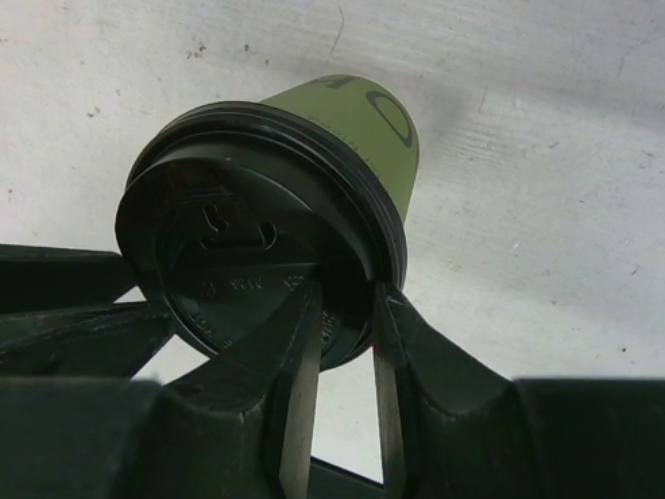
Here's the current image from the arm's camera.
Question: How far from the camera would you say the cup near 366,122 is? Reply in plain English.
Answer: Around 6.8 in.

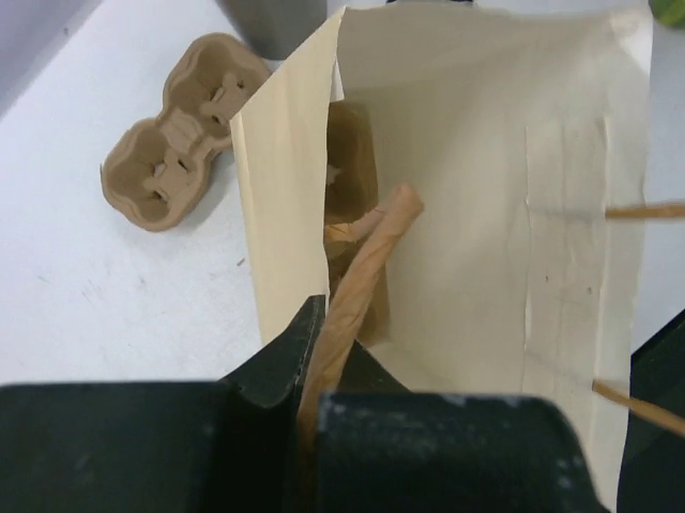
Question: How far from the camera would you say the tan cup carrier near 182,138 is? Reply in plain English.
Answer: Around 16.9 in.

